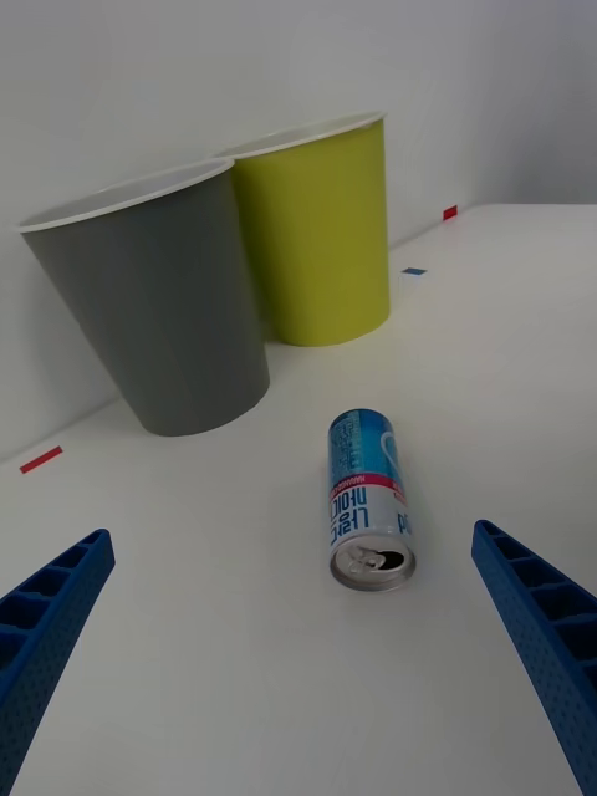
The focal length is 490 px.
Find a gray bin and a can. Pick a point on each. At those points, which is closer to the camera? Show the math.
Gray bin: pixel (164, 286), depth ≈ 41.1 cm
Can: pixel (370, 529), depth ≈ 28.1 cm
Depths: 28.1 < 41.1
Closer: can
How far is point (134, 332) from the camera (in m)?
0.43
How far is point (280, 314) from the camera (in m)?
0.61
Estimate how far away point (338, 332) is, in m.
0.59
